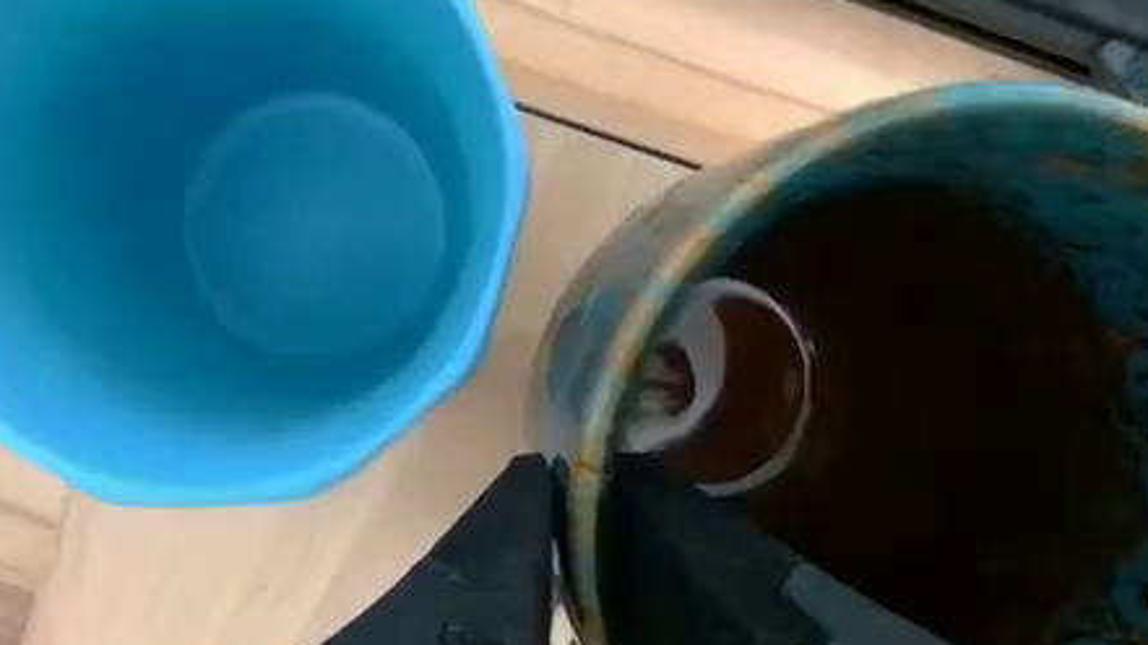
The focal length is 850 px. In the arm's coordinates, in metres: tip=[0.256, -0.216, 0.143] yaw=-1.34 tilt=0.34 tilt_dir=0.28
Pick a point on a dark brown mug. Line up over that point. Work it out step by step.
Dark brown mug: at (935, 375)
Going straight down, the gripper lands at: (593, 486)
Gap right in the image ≈ 0.075 m
Gap up in the image ≈ 0.011 m
Image right, in the arm's axes = (cos(yaw), sin(yaw)) = (cos(-1.34), sin(-1.34)) = (0.229, -0.973)
Image up, in the arm's axes = (-sin(yaw), cos(yaw)) = (0.973, 0.229)
Move = gap right × image right + gap up × image up = 0.075 × (0.229, -0.973) + 0.011 × (0.973, 0.229) = (0.028, -0.070) m
Target = tip + move = (0.256, -0.216) + (0.028, -0.070) = (0.284, -0.286) m
Distance to move = √(0.028² + (-0.070)²) = 0.075 m
Already lined up (within 0.02 m)? 0.075 ≥ 0.02, so no
